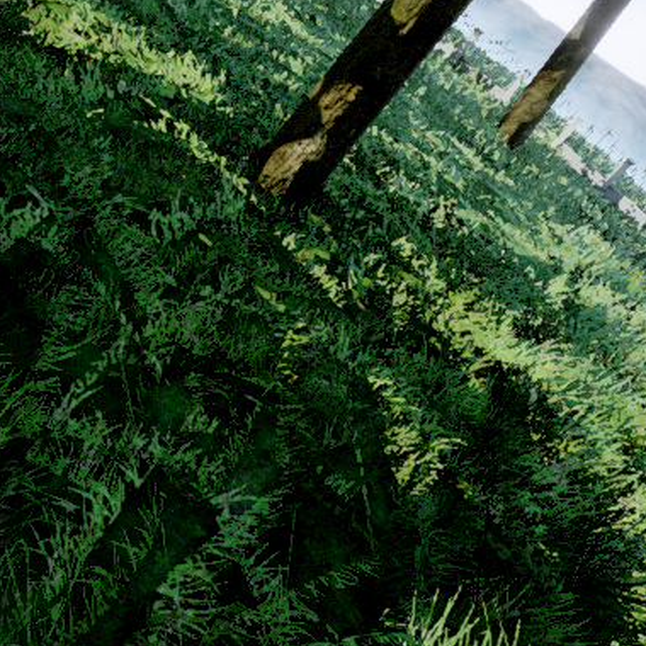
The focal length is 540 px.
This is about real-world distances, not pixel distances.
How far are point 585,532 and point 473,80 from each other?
2441 centimetres

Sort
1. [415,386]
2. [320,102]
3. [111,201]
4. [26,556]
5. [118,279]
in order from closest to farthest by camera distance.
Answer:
[26,556] < [118,279] < [111,201] < [415,386] < [320,102]

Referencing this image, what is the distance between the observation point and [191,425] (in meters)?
3.59

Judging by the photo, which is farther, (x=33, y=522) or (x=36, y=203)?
(x=36, y=203)

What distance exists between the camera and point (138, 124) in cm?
556

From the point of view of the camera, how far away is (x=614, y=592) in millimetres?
4815

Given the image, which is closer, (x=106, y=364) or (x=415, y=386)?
(x=106, y=364)

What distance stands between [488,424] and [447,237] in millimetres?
3824

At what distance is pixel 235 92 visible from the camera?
7.60 metres

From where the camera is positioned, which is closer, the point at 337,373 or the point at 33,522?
the point at 33,522

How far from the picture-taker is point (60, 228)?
3944 millimetres

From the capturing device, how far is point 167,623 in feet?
8.79

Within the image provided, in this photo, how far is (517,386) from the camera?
618 centimetres

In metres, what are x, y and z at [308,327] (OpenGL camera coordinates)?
(-0.13, -0.03, -5.12)

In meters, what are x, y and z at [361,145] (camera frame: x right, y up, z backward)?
(0.71, 3.30, -9.86)

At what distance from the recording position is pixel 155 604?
9.19ft

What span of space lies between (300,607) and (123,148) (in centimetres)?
421

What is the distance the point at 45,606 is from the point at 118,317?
1.82 m

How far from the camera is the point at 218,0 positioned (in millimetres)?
10687

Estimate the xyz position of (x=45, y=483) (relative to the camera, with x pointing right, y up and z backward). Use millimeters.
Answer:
(-1434, -820, -2860)

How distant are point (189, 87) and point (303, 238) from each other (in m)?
2.82

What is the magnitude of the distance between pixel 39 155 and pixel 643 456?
24.0ft

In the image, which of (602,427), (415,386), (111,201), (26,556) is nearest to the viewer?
(26,556)
